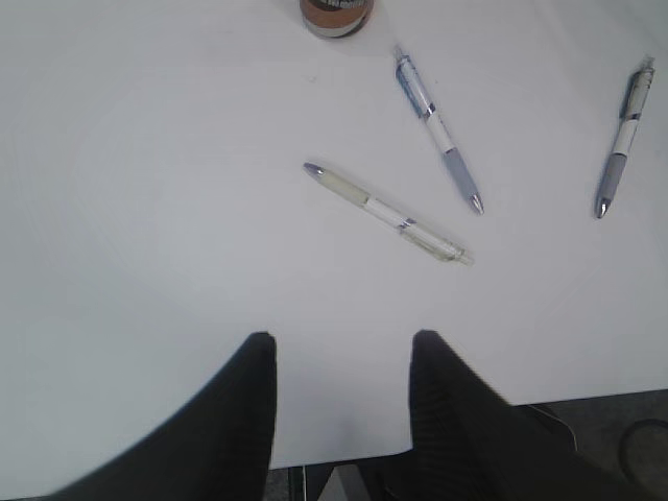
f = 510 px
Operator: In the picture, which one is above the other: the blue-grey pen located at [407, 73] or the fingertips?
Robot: the blue-grey pen located at [407, 73]
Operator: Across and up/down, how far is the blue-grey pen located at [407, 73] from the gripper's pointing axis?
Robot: right: 5.3 centimeters and up: 4.5 centimeters
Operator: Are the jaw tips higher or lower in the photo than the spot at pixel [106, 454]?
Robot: higher
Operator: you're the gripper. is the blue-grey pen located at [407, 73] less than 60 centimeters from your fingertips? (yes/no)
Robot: yes
